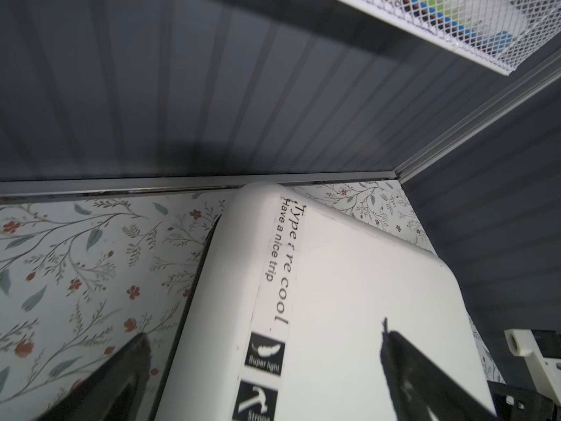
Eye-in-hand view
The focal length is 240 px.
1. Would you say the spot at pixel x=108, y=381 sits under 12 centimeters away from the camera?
Yes.
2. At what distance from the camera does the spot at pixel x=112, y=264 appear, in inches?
12.8 inches from the camera.
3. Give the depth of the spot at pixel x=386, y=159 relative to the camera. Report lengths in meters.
That's 0.696 meters.
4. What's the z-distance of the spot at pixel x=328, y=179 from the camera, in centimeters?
Roughly 61.6 centimeters from the viewpoint.
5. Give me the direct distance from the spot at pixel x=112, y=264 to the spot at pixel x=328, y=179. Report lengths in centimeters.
It comes to 48.9 centimeters.
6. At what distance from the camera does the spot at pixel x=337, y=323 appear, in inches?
The camera is 7.9 inches from the spot at pixel x=337, y=323.
